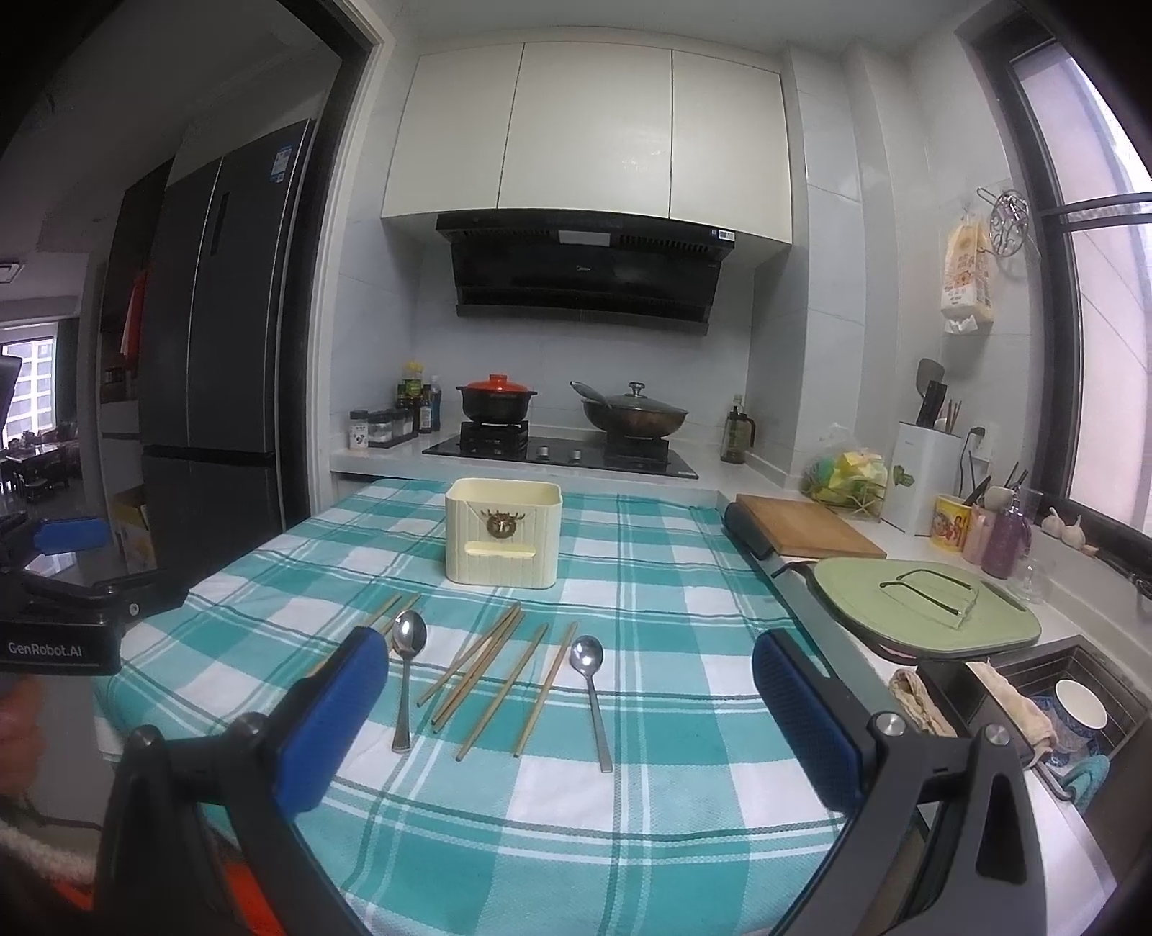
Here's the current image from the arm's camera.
To push the wooden cutting board @ (798, 528) off the nearer of the photo's left and right edges, which side of it do I poke, left or right? left
For the shortest reach from an image edge to the wooden cutting board @ (798, 528), should the arm enter from the right or left edge? right
